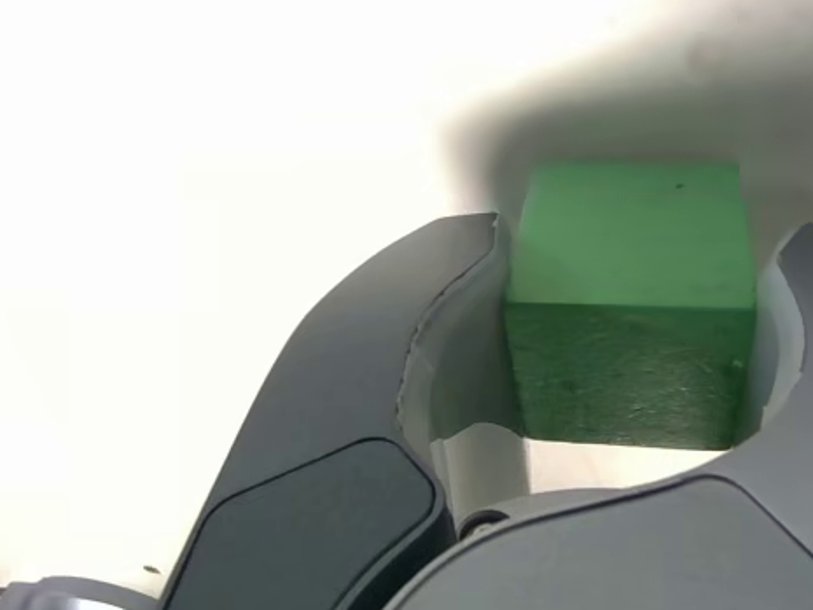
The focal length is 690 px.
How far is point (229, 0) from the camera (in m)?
0.13
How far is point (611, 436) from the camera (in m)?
0.12
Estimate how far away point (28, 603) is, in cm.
39.5
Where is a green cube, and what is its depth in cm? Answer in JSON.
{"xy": [630, 310], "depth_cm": 10.3}
